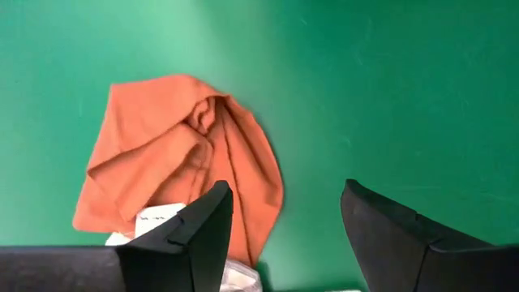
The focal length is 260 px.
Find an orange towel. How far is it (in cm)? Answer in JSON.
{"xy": [182, 140], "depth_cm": 23.7}
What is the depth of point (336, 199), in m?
0.237
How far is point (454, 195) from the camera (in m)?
0.224
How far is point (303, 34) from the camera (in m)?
0.269
